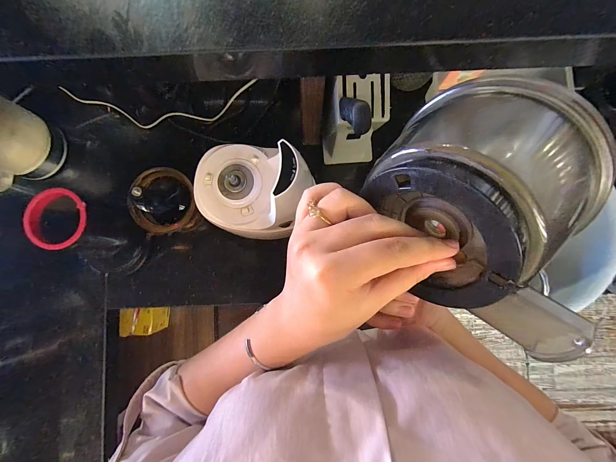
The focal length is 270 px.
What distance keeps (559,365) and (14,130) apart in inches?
86.78

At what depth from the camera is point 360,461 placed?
16.2 cm

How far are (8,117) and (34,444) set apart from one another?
0.927 meters

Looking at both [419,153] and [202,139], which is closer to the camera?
[419,153]

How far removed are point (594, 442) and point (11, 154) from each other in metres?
0.995

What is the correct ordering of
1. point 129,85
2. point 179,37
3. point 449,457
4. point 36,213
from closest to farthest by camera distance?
point 449,457 → point 179,37 → point 36,213 → point 129,85

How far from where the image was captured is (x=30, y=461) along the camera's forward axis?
0.802 metres

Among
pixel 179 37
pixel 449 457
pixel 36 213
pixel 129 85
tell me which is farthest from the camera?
pixel 129 85

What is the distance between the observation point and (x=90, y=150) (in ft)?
2.032

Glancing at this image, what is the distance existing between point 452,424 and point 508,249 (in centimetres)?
11.5

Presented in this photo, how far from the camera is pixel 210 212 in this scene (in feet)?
1.395

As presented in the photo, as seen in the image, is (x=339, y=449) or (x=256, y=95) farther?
(x=256, y=95)

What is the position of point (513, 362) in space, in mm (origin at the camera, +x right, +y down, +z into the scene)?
(1051, 672, 1389)

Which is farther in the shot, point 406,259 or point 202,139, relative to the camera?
point 202,139

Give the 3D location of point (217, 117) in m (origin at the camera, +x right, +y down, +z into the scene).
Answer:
(-0.198, -0.249, 0.593)

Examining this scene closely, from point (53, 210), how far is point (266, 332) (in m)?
0.435

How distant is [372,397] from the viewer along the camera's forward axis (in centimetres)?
18.8

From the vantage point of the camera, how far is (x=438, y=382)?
18.9 centimetres

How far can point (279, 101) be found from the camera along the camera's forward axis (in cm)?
60.0

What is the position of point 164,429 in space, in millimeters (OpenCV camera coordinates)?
(-140, 194, 265)

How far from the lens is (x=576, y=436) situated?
0.275 m

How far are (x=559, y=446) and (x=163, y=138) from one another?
2.418ft

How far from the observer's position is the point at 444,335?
1.015 feet
